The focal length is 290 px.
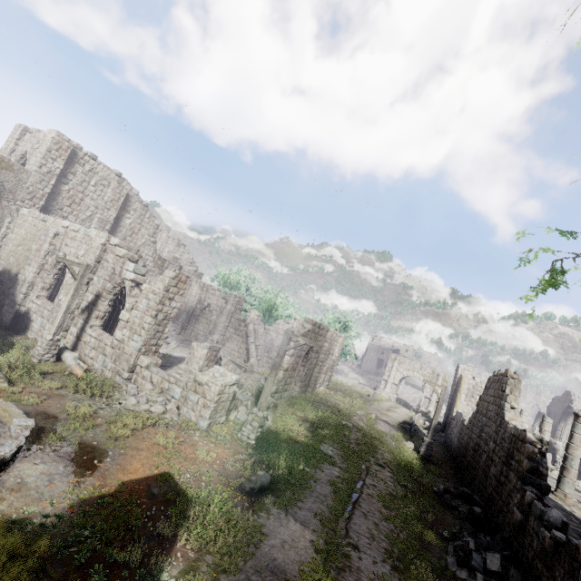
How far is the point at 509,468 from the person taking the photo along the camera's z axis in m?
11.9

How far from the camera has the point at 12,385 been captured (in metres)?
10.0

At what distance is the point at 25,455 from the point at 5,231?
1998 centimetres

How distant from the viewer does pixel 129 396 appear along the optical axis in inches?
459

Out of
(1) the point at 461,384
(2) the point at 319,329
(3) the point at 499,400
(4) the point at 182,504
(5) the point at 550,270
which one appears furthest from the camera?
(1) the point at 461,384

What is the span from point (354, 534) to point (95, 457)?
7.51 m

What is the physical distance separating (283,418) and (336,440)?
3.00 metres

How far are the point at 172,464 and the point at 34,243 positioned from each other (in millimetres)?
18358

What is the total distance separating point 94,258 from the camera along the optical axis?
15781 millimetres

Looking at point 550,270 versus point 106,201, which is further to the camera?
point 106,201

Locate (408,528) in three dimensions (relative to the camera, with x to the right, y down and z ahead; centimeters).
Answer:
(394, 793, 967)

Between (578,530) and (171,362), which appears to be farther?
(171,362)

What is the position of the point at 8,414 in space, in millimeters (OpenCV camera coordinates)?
(-7376, 3243, 7602)

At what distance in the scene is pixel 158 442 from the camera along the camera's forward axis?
30.3 ft

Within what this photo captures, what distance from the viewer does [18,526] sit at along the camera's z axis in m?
5.22

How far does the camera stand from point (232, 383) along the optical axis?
12.2 meters

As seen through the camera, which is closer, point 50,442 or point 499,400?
point 50,442

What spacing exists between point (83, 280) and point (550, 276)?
1645 cm

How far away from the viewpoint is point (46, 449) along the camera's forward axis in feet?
24.0

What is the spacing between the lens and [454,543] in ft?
32.2

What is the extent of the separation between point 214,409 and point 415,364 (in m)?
34.7

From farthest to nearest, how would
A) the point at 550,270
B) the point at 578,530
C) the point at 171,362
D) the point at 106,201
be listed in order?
the point at 106,201
the point at 171,362
the point at 578,530
the point at 550,270

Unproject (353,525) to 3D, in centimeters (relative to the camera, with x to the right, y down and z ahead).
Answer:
(191, 711, 880)
